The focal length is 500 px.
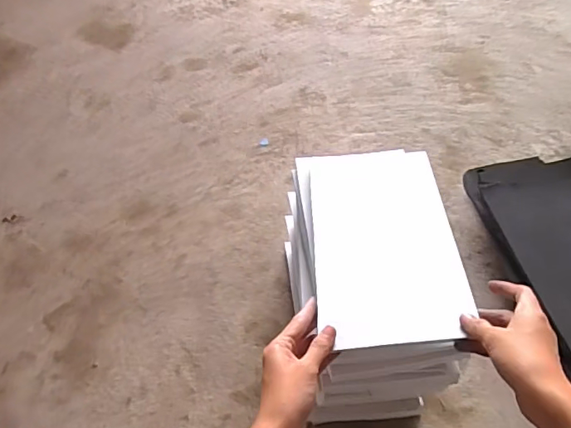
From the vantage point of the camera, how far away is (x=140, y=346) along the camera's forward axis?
73.0 centimetres

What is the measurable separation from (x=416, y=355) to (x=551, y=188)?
1.465ft

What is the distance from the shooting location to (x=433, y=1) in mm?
1261

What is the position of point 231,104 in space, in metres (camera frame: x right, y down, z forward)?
(-0.112, -0.228, 1.043)

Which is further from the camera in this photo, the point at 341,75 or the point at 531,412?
the point at 341,75

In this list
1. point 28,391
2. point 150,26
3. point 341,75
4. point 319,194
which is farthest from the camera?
point 150,26

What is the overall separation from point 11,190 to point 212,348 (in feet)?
1.60

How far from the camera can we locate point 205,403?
678 mm

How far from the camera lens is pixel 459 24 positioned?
1192 millimetres

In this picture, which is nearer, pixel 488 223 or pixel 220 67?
pixel 488 223

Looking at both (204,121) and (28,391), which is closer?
(28,391)

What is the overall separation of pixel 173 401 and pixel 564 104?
3.067 feet

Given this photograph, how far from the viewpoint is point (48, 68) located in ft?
3.65

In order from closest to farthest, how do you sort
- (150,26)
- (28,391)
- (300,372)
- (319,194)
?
(300,372)
(319,194)
(28,391)
(150,26)

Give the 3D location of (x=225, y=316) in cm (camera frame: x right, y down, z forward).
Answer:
(-9.1, 15.5, 75.3)

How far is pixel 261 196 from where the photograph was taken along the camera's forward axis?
0.89 meters

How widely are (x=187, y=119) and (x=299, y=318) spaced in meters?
0.65

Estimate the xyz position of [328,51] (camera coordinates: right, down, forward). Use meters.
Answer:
(0.099, -0.373, 1.140)

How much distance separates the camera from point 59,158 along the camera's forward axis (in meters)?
0.95

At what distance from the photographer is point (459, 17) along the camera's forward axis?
3.963 ft

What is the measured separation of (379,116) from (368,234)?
0.52 m

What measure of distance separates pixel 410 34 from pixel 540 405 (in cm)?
101.4

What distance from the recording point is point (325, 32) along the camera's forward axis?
1188 millimetres
